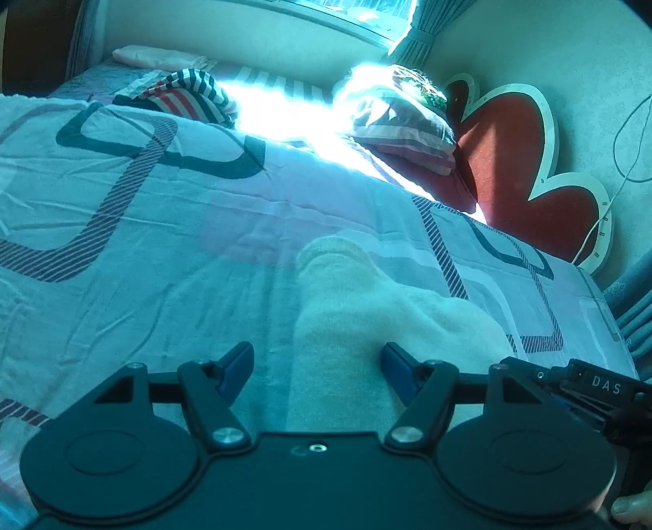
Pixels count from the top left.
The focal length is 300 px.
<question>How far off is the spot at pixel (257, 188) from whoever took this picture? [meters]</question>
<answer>0.274 m</answer>
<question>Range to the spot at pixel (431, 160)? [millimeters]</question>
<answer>1161 mm</answer>
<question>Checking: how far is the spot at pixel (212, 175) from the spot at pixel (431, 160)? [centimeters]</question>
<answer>114.0 cm</answer>
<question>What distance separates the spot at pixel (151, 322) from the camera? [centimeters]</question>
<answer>16.3 cm</answer>
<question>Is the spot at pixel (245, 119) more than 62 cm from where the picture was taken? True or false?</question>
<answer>true</answer>
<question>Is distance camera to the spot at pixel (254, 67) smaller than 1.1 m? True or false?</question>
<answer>false</answer>
